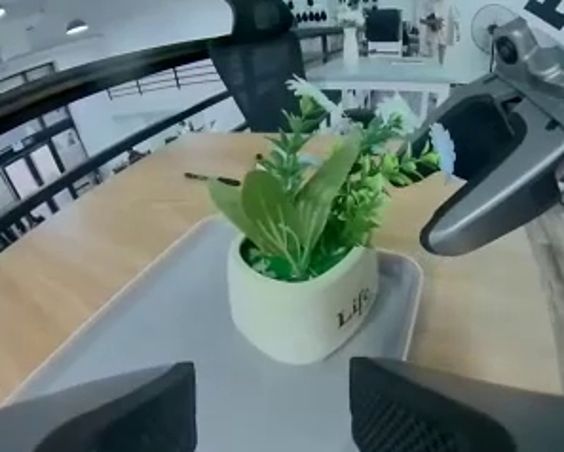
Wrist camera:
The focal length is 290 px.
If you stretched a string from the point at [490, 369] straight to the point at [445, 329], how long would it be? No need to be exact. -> Looks like 2 in.
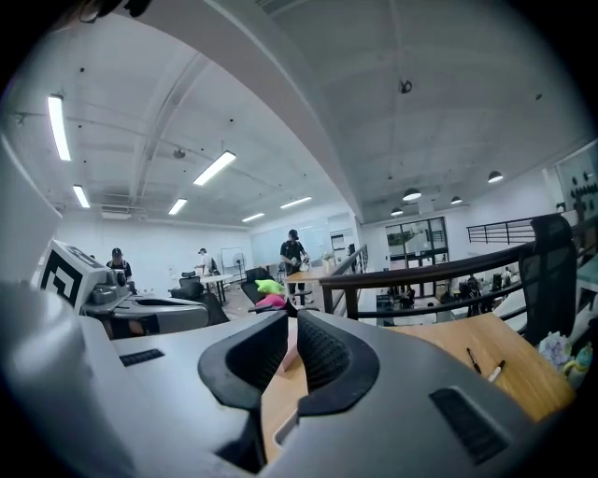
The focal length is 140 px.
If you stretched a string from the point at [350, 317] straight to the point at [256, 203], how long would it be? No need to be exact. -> Looks like 240 in.
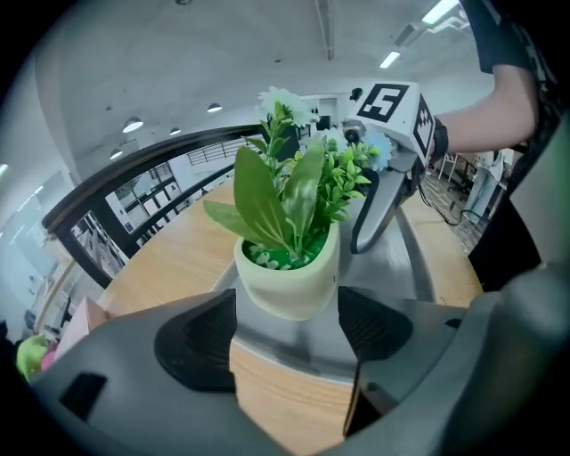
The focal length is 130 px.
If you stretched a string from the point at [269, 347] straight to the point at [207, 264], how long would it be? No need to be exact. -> Looks like 7 in.
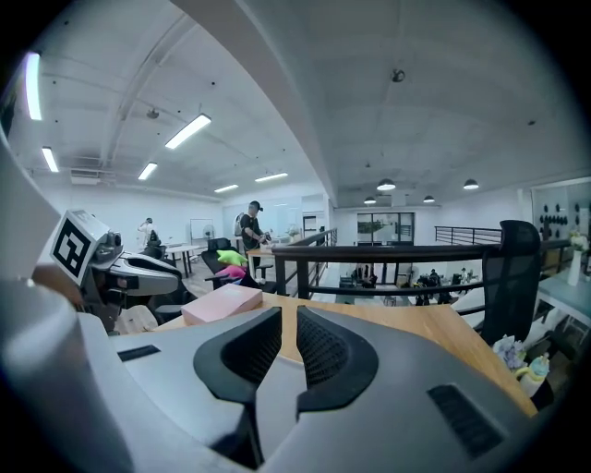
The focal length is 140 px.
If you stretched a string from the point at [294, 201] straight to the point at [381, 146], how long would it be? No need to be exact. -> Looks like 140 in.
